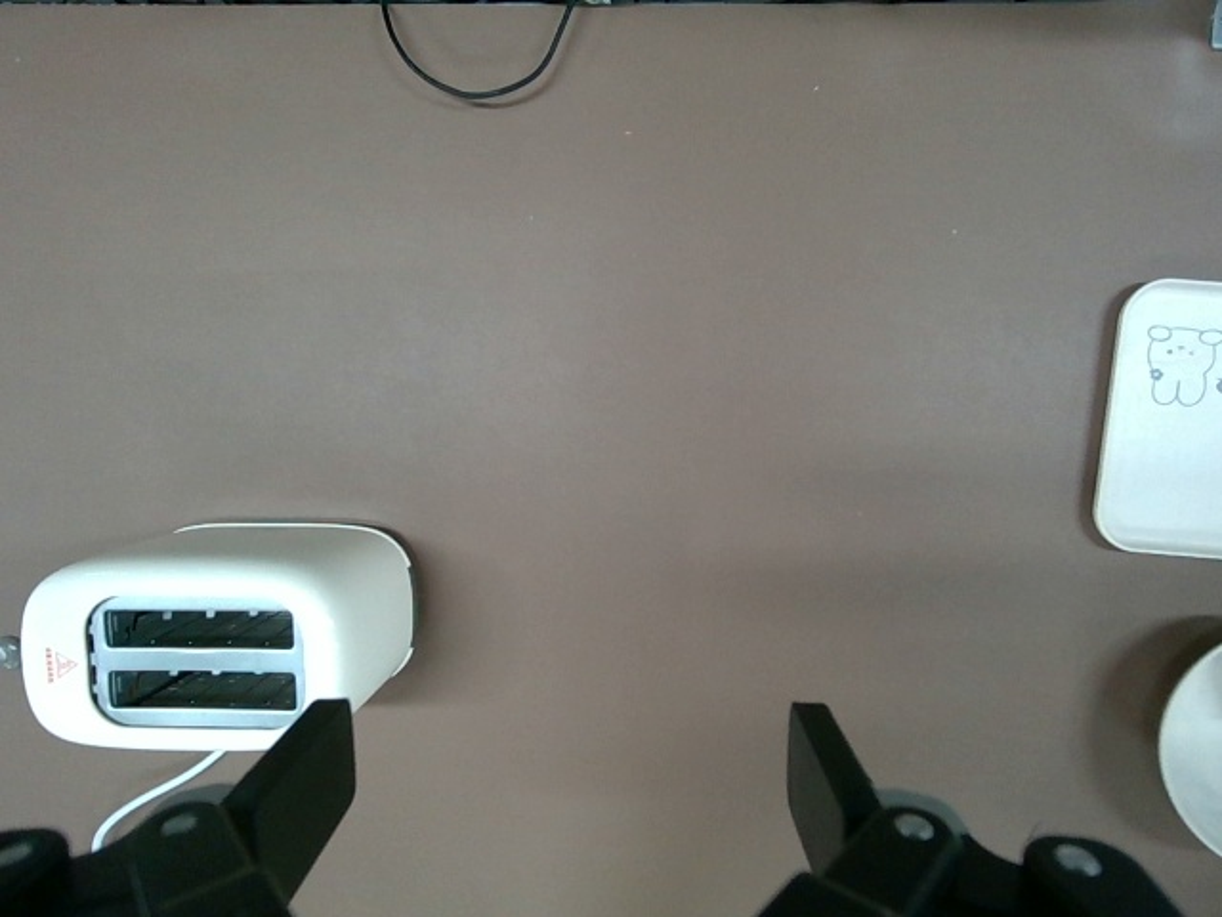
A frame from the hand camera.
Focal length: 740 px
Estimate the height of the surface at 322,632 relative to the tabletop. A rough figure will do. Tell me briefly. Its height is 7 inches.
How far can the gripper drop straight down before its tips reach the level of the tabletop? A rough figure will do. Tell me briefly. I'd estimate 18 inches.
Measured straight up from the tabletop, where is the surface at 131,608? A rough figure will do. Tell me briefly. Its height is 7 inches.
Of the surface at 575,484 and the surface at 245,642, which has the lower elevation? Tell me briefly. It's the surface at 575,484.
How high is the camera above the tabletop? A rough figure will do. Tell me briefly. It's 24 inches up.
